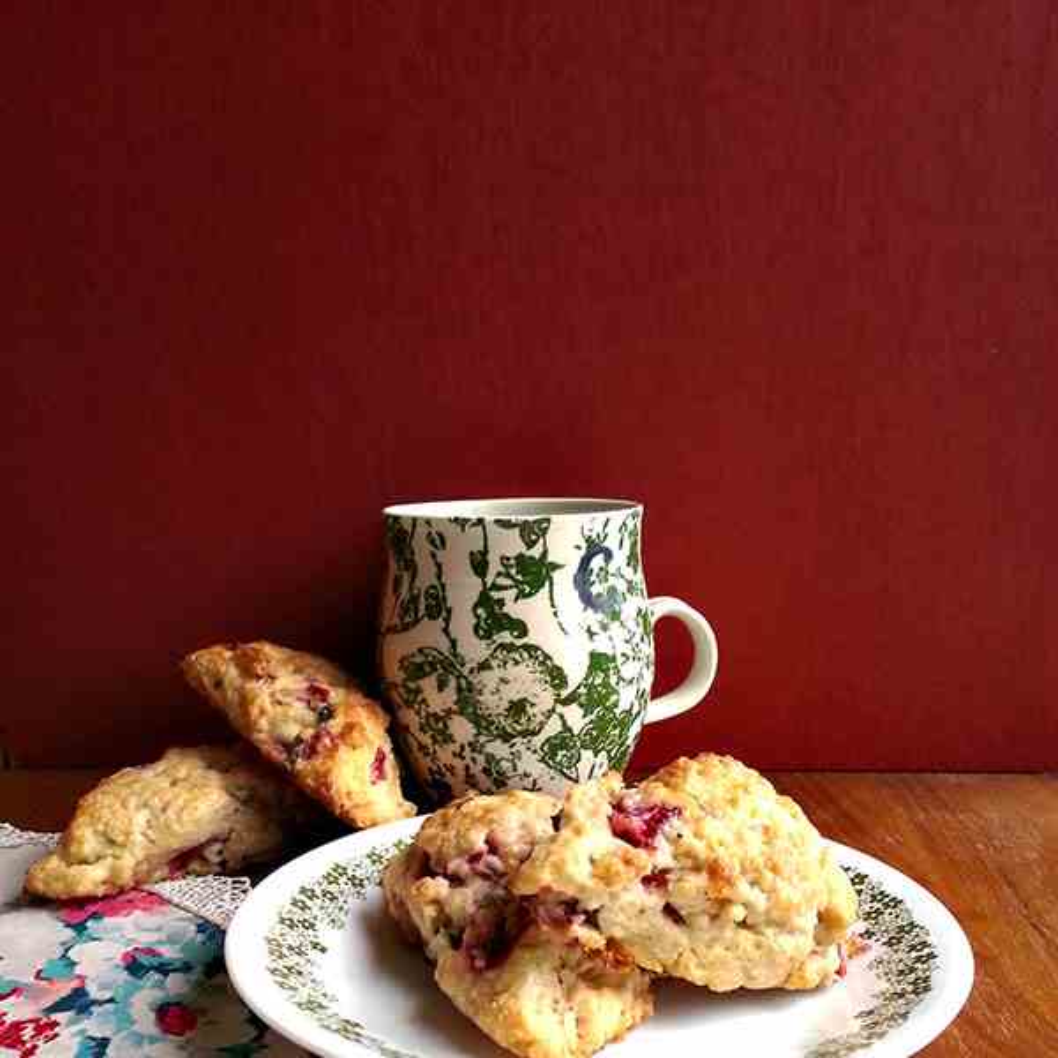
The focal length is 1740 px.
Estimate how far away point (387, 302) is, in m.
0.63
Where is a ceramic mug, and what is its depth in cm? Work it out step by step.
Position in the image: (524, 640)
Edge pixels: (387, 584), (690, 707)
Size in the image = √((690 − 387)² + (707 − 584)²) = 327 px
True size ≈ 10.8 cm
Distance = focal length × true size ÷ size in the image = 1740 × 10.8 ÷ 327 = 57.5 cm
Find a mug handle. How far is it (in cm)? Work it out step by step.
Position in the image: (699, 667)
Edge pixels: (683, 711), (686, 605)
Size in the image = √((686 − 683)² + (711 − 605)²) = 106 px
True size ≈ 3.8 cm
Distance = focal length × true size ÷ size in the image = 1740 × 3.8 ÷ 106 = 62.4 cm
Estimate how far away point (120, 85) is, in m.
0.62
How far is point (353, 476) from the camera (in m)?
0.64
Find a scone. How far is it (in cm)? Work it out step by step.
Position in the image: (700, 875)
Edge pixels: (559, 833), (849, 924)
Size in the image = √((849 − 559)² + (924 − 833)²) = 304 px
True size ≈ 7.9 cm
Distance = focal length × true size ÷ size in the image = 1740 × 7.9 ÷ 304 = 45.2 cm
